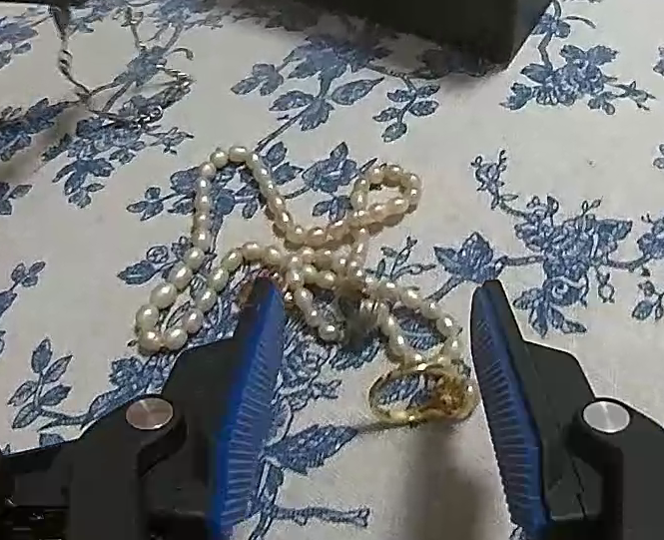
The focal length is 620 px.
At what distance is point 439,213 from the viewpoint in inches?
6.81

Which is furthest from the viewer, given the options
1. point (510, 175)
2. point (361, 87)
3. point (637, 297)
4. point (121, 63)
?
point (121, 63)

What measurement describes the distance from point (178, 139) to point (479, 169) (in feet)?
0.326

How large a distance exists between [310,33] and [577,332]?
15.2cm

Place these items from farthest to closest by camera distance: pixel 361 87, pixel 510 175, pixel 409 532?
pixel 361 87 → pixel 510 175 → pixel 409 532

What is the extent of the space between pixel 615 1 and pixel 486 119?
0.332 feet

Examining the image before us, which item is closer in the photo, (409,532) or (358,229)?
(409,532)

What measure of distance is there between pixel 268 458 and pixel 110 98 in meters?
0.149

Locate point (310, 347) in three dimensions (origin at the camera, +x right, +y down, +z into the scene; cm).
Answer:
(-0.6, 2.0, 15.4)

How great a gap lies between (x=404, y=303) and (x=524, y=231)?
0.042 meters

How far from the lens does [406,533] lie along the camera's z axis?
0.413ft

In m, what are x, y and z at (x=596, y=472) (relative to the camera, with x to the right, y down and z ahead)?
(0.033, 0.028, 0.073)

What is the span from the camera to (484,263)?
0.532 ft

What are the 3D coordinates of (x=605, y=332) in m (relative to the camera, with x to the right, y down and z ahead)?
(0.069, 0.018, 0.146)

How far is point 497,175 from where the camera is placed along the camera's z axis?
178 mm

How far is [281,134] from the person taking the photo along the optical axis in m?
0.196

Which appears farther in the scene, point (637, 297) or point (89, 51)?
point (89, 51)

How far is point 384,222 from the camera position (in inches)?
6.82

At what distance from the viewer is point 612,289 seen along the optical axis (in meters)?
0.153

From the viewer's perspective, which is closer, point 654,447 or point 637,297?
point 654,447

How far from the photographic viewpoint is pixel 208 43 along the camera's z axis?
22.9 centimetres

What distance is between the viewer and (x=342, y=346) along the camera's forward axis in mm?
153

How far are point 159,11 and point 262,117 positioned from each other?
0.093 metres
